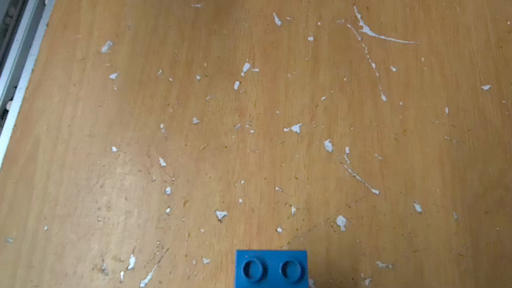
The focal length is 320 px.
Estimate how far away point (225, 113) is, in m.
0.23
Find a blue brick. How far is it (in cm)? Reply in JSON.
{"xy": [269, 270], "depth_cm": 13.4}
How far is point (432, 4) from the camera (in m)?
0.27
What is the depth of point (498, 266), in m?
0.20
